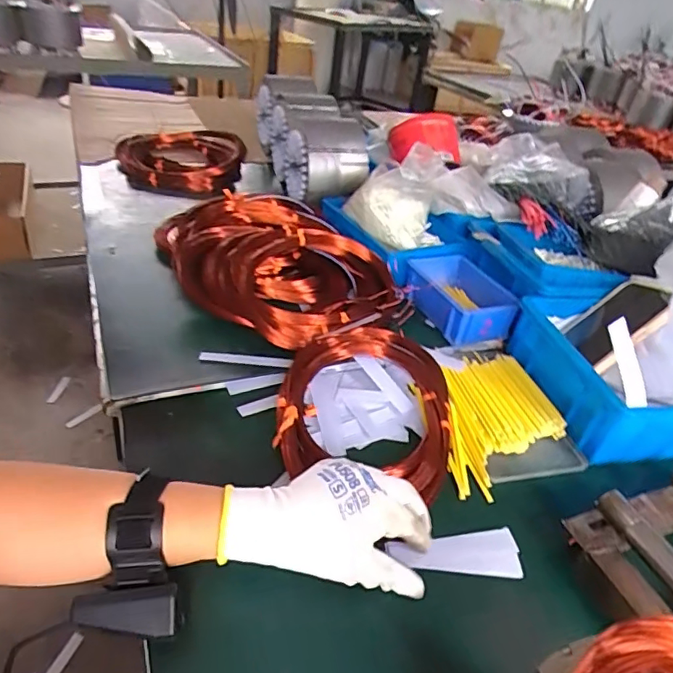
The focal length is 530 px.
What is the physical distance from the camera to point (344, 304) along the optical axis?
2.108 feet

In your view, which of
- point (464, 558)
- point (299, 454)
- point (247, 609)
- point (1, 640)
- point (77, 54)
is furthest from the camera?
point (77, 54)

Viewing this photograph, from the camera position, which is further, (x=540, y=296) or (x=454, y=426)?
(x=540, y=296)

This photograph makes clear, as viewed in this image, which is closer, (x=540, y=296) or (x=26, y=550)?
(x=26, y=550)

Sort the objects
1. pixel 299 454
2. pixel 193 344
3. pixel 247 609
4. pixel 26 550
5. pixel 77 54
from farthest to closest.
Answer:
1. pixel 77 54
2. pixel 193 344
3. pixel 299 454
4. pixel 247 609
5. pixel 26 550

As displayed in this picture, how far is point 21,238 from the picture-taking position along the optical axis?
6.133ft

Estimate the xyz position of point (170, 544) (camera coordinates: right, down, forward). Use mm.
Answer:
(-113, 141, 357)

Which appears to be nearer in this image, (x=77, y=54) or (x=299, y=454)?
(x=299, y=454)

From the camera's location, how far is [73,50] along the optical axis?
1495 mm

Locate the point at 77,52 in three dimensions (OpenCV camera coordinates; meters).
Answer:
(-0.732, -0.801, 1.490)

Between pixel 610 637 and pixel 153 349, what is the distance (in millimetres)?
499

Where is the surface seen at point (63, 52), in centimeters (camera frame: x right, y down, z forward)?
(-76.6, -79.6, 148.1)

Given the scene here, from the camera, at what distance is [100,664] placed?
1.008 meters

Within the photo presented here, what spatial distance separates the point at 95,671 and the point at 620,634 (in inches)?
43.47

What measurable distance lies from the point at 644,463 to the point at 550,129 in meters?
0.992

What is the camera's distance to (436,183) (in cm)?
80.2

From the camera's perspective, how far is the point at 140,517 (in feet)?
1.160

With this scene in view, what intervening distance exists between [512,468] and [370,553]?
0.208 meters

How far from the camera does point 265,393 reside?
55.6cm

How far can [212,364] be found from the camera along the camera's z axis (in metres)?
0.572

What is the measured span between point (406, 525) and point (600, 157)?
0.993 meters

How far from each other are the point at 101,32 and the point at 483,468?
78.72 inches

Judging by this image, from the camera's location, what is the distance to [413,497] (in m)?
0.417
